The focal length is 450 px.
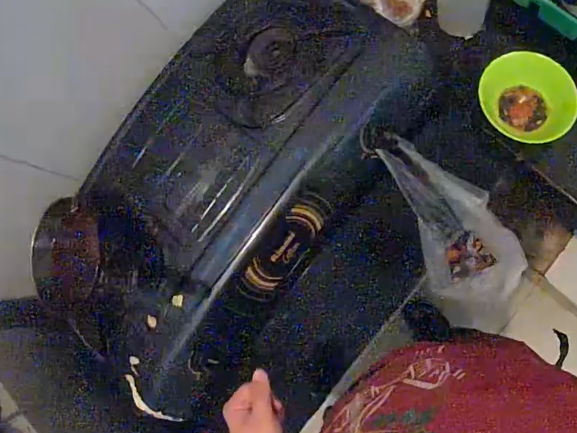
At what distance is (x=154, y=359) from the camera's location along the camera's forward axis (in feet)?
2.114

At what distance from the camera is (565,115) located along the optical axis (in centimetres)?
59.6

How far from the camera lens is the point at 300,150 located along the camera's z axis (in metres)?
0.642

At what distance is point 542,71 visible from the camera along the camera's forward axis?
2.007ft

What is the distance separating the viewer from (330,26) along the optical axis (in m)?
0.681

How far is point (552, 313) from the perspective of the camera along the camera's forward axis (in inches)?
51.57

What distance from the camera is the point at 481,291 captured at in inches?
25.89

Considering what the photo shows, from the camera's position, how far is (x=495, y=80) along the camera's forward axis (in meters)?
0.640

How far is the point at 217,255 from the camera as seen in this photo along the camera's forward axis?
0.638 metres
